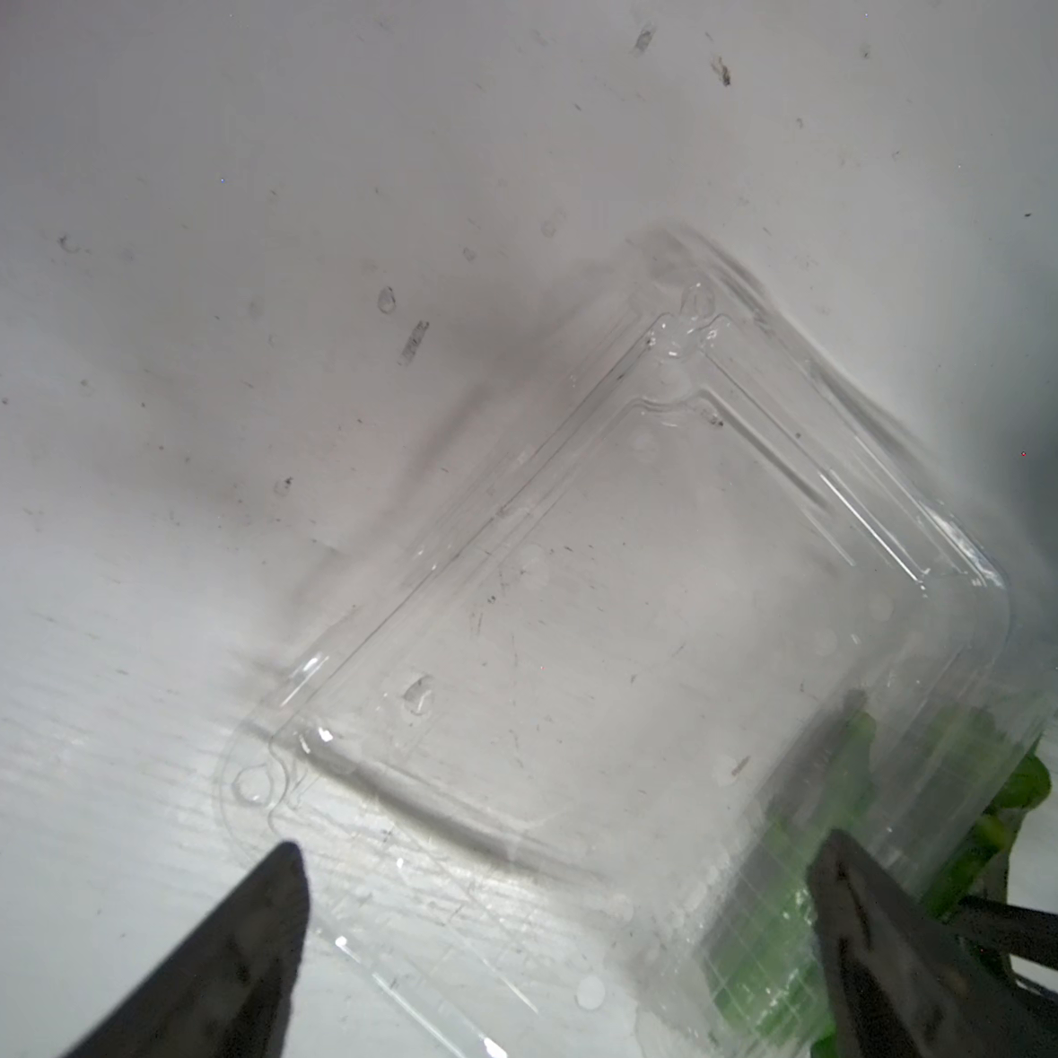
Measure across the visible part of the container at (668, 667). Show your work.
True span ≈ 21.5 cm
Edges: (418, 1021), (873, 433)
Span in pixels = √((873 - 418)² + (1021 - 433)²) = 743 px
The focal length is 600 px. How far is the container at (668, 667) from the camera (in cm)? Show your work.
Distance = focal length · true span / span in pixels = 600 · 21.5 / 743 = 17.4 cm
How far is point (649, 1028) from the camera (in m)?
0.198
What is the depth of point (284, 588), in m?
0.145
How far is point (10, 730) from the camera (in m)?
0.131
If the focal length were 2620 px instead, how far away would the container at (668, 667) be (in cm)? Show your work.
Distance = focal length · true span / span in pixels = 2620 · 21.5 / 743 = 75.8 cm
